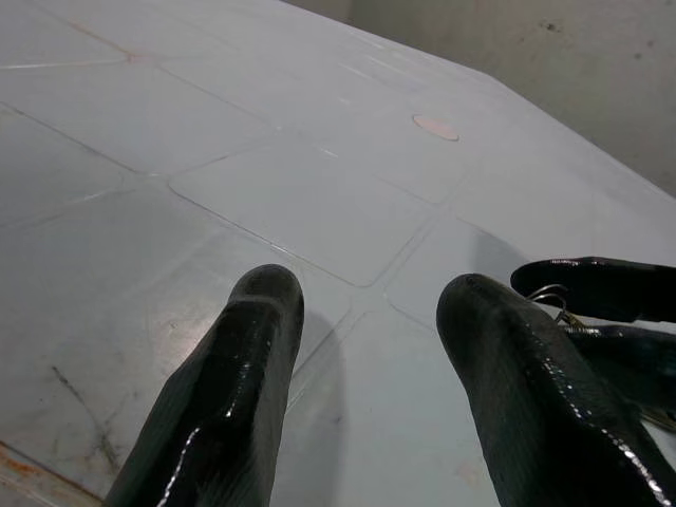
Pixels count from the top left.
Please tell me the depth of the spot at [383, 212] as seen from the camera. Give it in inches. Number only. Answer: 8.7
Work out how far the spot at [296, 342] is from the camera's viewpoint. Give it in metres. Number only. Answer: 0.097
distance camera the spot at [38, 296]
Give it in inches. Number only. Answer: 4.5
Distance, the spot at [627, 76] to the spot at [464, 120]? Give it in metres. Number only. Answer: 0.636
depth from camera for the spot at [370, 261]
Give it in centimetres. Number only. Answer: 18.2
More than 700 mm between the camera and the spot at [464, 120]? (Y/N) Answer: N
